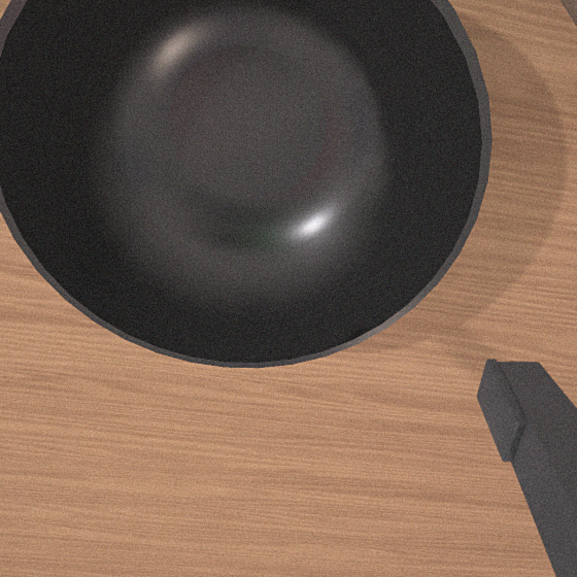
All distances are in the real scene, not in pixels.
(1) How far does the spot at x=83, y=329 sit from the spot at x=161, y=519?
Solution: roughly 0.181 m
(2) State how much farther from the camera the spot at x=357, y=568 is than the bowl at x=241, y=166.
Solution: By about 0.212 m.
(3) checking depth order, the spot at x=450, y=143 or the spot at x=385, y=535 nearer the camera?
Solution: the spot at x=450, y=143
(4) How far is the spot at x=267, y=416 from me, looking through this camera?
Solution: That's 0.321 m.
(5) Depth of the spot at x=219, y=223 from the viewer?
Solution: 0.234 m, roughly.
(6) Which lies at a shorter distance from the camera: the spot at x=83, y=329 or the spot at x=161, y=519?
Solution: The spot at x=83, y=329, it seems.
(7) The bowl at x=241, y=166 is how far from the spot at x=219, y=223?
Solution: Best guess: 0.027 m.
